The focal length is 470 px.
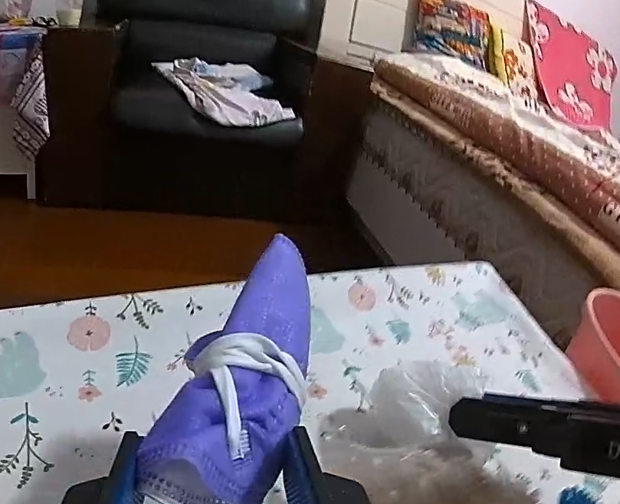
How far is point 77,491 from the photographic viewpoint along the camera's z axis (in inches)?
3.11

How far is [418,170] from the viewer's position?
3.813 ft

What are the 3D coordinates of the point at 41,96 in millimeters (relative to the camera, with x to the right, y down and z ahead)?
(-676, -439, 1050)

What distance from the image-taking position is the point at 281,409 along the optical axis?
12.0 cm

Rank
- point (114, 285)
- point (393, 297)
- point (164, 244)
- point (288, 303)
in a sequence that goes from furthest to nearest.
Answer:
1. point (164, 244)
2. point (114, 285)
3. point (393, 297)
4. point (288, 303)

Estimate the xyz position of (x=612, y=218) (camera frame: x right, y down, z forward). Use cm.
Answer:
(52.1, -7.6, 68.5)

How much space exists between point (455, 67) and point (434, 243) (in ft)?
2.502

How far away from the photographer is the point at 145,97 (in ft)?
3.860

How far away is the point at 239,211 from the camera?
1401mm

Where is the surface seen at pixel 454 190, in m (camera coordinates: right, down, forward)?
(0.328, -0.144, 1.027)

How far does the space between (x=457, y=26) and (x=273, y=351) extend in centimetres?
201.1

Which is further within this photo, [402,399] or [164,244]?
[164,244]

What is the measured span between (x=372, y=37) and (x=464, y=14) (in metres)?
0.431

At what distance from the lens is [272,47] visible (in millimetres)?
1611

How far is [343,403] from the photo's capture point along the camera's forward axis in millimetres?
250

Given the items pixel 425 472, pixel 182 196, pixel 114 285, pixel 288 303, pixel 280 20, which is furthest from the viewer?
pixel 280 20

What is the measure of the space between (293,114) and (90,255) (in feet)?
2.230

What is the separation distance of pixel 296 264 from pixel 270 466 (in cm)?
7.4

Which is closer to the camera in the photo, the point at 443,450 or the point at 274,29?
the point at 443,450

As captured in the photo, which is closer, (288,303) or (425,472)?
(288,303)

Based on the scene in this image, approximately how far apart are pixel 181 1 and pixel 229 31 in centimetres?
20.5

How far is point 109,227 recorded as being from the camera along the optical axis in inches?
48.39

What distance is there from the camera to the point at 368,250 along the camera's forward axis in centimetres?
141.6
